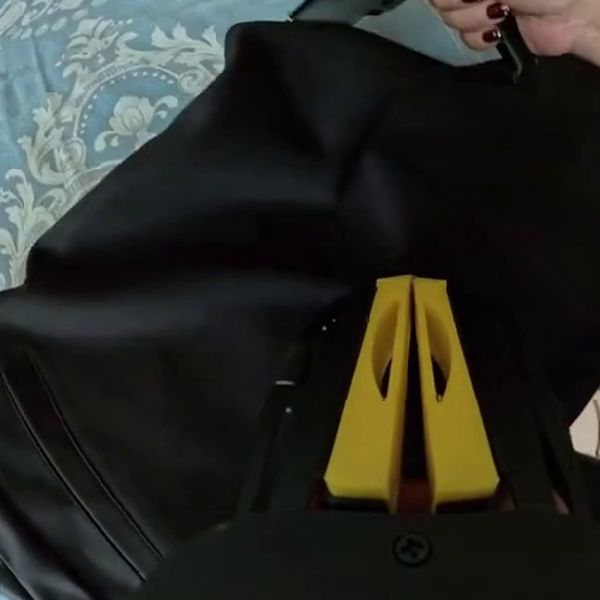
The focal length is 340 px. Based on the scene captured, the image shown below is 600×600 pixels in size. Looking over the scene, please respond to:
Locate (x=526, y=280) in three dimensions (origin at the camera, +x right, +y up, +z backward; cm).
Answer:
(14.6, 1.3, -18.7)

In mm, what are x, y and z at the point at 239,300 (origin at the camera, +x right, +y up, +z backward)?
(-32, 0, -178)

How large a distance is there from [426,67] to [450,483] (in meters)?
0.267

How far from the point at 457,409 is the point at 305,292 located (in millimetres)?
122

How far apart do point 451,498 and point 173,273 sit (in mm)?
164

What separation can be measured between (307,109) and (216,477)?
213mm

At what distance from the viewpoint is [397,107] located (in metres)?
0.201

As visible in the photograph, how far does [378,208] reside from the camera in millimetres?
192

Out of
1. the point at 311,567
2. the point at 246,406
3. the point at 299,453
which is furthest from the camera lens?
the point at 246,406

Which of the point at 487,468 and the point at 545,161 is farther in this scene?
the point at 545,161

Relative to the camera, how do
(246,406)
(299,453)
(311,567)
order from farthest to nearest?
1. (246,406)
2. (299,453)
3. (311,567)

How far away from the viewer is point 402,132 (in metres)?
0.200

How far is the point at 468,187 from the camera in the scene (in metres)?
0.193

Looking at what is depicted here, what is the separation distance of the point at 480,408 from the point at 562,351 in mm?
171

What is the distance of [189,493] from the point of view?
0.526 ft

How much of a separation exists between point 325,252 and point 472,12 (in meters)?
0.168

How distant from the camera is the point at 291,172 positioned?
0.602ft

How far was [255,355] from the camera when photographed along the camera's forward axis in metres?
0.177

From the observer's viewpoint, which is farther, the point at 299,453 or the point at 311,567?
the point at 299,453

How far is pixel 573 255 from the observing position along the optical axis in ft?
0.616

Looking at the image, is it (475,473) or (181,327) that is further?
(181,327)

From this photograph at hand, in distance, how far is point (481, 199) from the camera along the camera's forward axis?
0.192 meters

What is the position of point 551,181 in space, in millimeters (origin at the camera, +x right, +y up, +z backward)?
(182, 92, -195)
